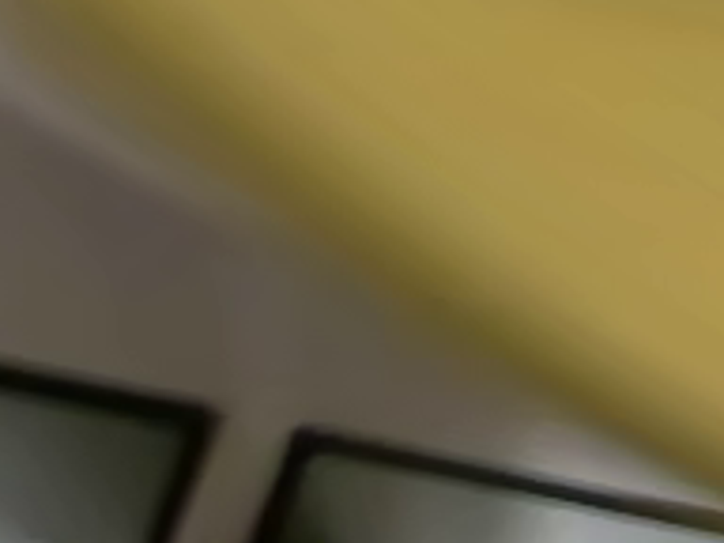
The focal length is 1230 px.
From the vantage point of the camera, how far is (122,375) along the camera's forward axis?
3.25 inches

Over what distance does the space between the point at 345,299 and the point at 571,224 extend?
0.061 feet

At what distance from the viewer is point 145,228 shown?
7.9cm

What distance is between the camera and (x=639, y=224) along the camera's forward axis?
3.69 inches

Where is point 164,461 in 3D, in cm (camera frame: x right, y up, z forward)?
(-1.4, -1.3, 8.5)

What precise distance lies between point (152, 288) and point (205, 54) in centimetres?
1.6

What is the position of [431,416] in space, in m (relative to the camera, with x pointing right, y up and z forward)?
(0.005, -0.011, 0.090)

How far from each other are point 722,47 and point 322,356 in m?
0.038

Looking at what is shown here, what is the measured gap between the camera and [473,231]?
0.290ft

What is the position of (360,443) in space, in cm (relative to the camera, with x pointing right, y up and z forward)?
(0.0, -1.2, 8.9)

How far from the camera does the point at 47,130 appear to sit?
7.6cm

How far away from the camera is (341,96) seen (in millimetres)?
83

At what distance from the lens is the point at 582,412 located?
0.094 metres

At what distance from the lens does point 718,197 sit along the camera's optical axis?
0.095m

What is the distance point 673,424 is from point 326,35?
0.135 feet

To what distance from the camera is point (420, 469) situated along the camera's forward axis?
0.300 feet

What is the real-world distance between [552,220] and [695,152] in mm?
13
